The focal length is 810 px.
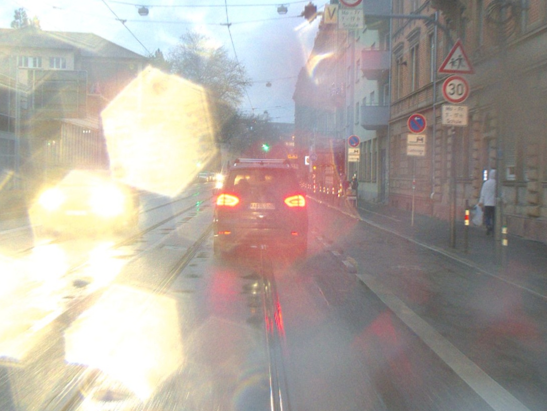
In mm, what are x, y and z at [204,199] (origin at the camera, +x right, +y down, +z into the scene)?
(-1250, -97, 14704)

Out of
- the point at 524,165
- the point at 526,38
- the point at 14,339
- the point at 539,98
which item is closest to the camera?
the point at 14,339

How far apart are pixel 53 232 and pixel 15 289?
9681 mm

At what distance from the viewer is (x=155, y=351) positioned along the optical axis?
712cm

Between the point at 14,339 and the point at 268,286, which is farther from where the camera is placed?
the point at 268,286

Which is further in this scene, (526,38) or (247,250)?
(526,38)

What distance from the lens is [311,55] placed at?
59.1 ft

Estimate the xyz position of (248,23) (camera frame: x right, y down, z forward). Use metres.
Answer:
(-0.55, -3.84, 17.84)

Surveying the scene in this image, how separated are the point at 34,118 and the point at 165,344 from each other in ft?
133

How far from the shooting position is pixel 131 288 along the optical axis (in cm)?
1077

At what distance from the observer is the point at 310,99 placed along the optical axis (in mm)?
18131

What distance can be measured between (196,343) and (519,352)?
118 inches

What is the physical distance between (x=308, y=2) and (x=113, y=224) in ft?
23.4

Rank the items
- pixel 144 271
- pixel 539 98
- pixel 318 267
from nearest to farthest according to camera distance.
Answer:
pixel 144 271 → pixel 318 267 → pixel 539 98

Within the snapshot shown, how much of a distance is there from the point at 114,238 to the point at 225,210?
243 inches

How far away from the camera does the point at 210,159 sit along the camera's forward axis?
48.3 feet

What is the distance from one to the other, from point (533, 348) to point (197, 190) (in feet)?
26.2

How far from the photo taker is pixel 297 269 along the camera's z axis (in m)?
14.7

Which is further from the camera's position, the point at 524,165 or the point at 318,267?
the point at 524,165

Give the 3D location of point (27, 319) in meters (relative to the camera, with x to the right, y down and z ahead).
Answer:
(-2.54, 1.12, 8.42)

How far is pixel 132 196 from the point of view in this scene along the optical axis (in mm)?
20335

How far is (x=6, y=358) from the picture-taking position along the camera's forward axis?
21.8 ft

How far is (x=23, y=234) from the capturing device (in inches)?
777
